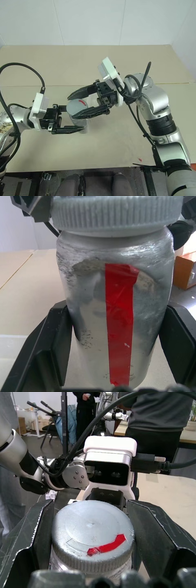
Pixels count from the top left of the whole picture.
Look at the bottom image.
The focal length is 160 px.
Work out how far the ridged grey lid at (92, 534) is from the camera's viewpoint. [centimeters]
8.0 centimeters
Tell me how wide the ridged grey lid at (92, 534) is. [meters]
0.041 meters
